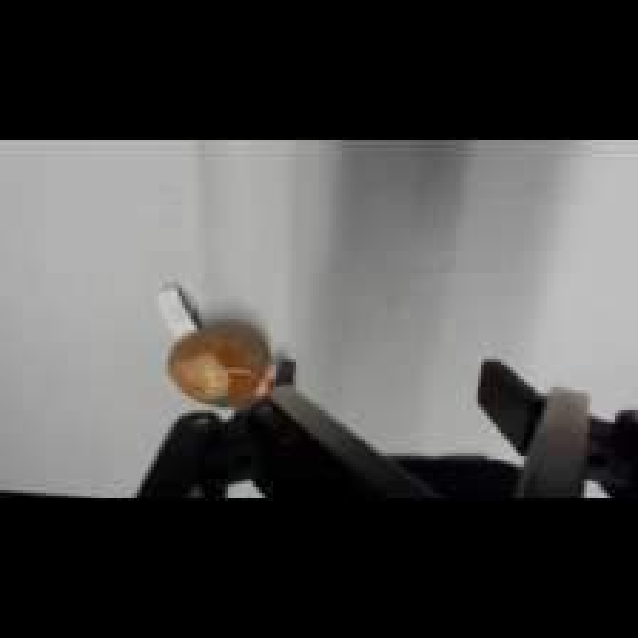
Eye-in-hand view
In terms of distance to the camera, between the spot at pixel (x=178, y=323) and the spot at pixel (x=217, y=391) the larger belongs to the spot at pixel (x=178, y=323).
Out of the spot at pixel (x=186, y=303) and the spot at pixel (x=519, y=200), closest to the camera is the spot at pixel (x=519, y=200).
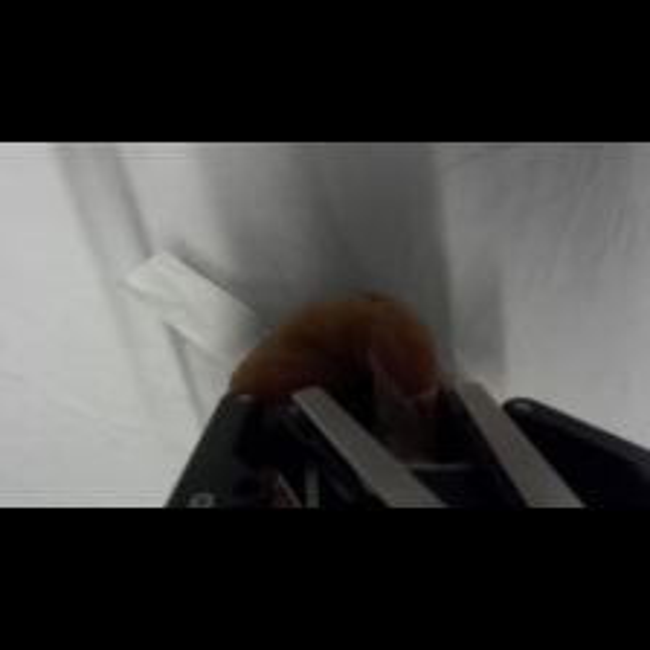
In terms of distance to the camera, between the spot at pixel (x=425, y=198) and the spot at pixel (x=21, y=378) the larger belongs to the spot at pixel (x=21, y=378).
